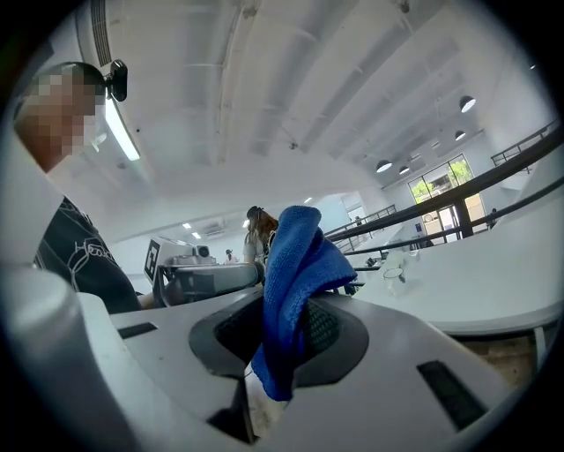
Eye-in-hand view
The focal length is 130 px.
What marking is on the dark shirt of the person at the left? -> It has light-coloured, script-like lettering and line work on it.
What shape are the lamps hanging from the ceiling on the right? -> Rounded domes
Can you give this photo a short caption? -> Gripper's-eye view of a bright indoor workspace
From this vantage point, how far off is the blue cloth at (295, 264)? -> About 9 cm.
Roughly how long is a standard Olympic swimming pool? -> 50 metres
